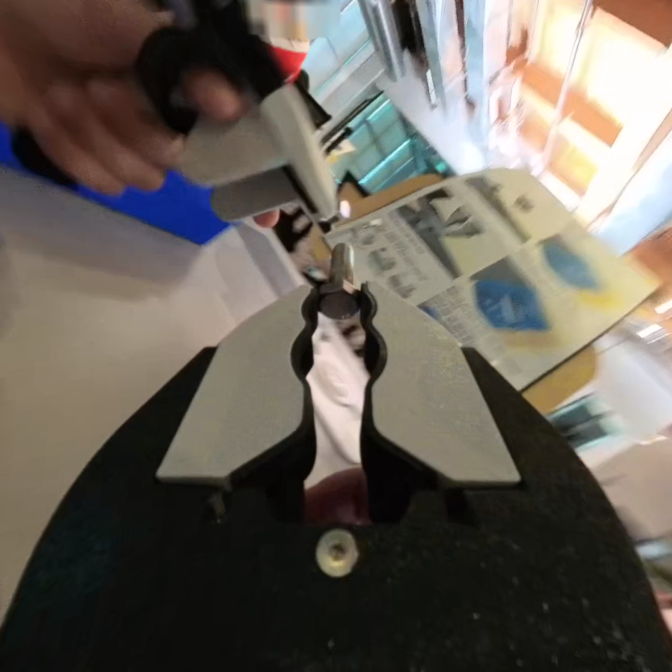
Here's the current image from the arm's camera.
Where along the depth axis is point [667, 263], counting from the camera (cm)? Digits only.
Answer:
403.5
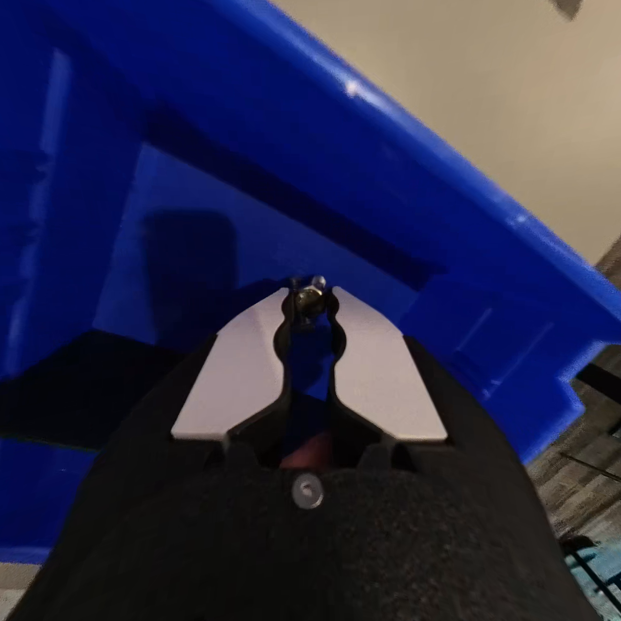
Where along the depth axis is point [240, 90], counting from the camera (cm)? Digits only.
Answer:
7.1
